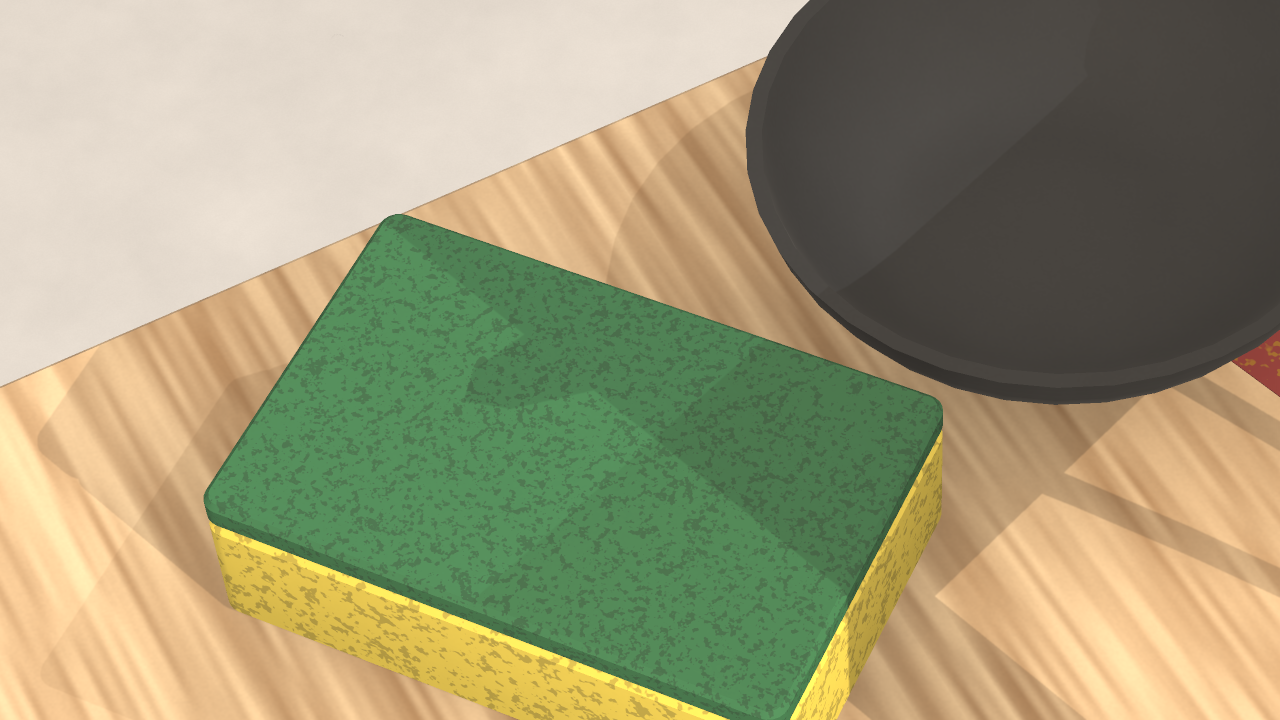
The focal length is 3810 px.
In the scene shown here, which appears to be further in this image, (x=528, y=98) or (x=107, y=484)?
(x=528, y=98)

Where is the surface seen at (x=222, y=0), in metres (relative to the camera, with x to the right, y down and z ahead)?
(-0.214, -0.184, 1.954)

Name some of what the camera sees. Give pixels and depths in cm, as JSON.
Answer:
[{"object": "bowl", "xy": [1030, 185], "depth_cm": 72.2}]

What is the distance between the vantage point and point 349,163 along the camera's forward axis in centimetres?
188.3

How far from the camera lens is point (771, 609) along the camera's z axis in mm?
632

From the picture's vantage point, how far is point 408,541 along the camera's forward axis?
644mm

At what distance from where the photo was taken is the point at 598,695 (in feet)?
2.097

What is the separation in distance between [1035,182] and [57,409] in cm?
18.9

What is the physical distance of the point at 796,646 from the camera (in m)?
0.627

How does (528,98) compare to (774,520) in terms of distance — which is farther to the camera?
(528,98)

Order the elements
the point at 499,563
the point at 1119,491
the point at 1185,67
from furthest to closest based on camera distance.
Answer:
the point at 1185,67 → the point at 1119,491 → the point at 499,563

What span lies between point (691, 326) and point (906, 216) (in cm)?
6.8

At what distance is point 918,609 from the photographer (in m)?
0.670

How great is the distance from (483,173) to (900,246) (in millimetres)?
1169

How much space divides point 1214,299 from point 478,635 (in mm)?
156

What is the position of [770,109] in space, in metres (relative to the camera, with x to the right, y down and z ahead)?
(0.024, -0.046, 0.704)

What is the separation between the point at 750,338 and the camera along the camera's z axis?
2.185ft

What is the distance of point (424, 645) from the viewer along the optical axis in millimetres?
654
